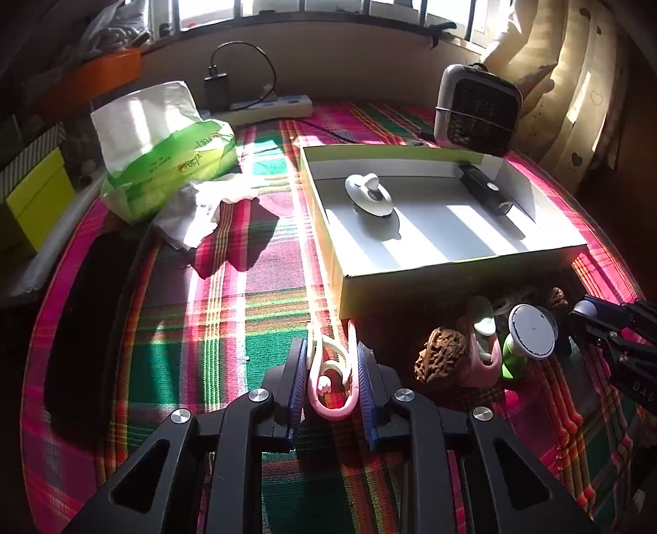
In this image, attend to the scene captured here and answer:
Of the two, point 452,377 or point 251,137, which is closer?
point 452,377

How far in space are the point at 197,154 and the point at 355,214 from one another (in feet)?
0.511

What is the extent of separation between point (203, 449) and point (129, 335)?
110 millimetres

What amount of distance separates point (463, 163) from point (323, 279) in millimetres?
211

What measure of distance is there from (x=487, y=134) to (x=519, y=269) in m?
0.233

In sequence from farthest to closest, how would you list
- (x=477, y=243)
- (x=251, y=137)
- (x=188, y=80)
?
(x=188, y=80)
(x=251, y=137)
(x=477, y=243)

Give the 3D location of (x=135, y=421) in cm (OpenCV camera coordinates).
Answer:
(-10.5, 8.1, 9.1)

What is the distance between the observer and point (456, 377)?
0.099m

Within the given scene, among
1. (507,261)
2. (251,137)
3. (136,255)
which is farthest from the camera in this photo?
(251,137)

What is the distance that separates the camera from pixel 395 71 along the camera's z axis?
467 mm

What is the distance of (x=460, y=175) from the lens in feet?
0.822

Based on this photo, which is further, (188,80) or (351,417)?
(188,80)

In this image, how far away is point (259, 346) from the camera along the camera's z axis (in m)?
0.128

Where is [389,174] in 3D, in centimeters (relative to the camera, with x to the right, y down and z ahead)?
(5.9, -9.1, 23.9)

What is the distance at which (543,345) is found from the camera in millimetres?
94

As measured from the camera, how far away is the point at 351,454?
3.68 inches

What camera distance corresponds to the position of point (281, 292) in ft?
0.493

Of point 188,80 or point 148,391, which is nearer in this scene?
point 148,391

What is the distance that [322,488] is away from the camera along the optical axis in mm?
82

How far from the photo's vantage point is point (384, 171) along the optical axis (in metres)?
0.235

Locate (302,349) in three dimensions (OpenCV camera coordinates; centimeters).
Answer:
(-1.1, 3.6, 10.8)

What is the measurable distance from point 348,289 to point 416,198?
14.3cm

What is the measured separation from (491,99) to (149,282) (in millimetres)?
411
